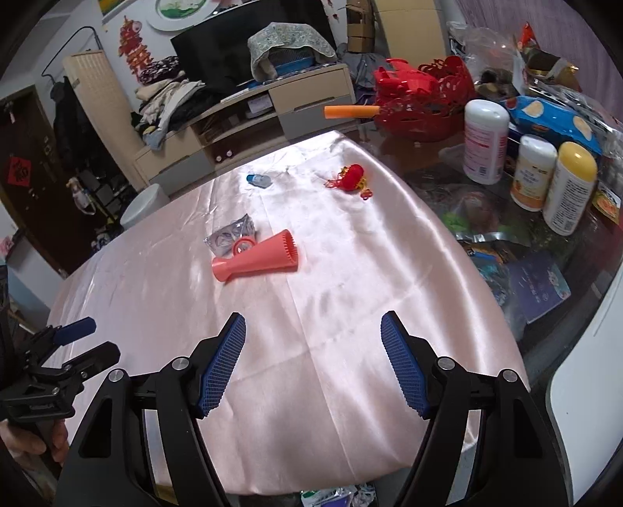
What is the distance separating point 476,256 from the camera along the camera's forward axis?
30.9cm

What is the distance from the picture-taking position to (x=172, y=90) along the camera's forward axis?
1.122m

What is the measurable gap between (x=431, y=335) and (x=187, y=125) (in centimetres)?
153.6

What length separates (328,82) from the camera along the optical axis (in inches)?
44.96

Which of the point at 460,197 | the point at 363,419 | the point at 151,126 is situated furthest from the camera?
the point at 151,126

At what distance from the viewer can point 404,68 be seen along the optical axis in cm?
32.5

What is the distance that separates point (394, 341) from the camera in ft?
0.316

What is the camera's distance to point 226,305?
234 millimetres

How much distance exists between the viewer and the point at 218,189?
16.99 inches

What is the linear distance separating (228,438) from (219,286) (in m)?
0.165

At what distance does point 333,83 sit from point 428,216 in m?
1.369

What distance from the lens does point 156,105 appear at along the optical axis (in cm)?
114.7

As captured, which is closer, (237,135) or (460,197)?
(460,197)

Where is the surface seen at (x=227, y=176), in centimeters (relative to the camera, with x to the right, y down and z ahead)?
(-17.5, -16.8, 46.1)

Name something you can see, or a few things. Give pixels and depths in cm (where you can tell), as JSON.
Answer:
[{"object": "wrapper", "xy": [231, 235]}, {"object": "ornament", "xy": [352, 178], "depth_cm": 28.4}, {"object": "dark glass tabletop", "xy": [523, 224]}, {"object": "funnel", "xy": [257, 257], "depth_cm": 23.4}]

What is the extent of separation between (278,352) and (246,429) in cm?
7.2

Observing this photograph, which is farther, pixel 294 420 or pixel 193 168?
pixel 193 168

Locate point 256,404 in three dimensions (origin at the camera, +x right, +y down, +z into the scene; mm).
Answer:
(-43, 117, 160)
